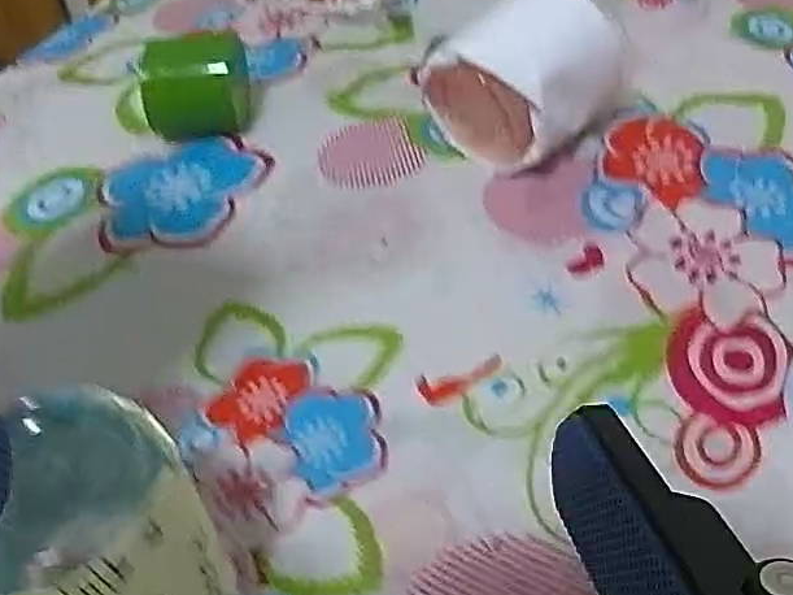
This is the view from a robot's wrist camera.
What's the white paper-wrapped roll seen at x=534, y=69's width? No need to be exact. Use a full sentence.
A grasp on the white paper-wrapped roll seen at x=534, y=69 requires a jaw opening of about 3 inches.
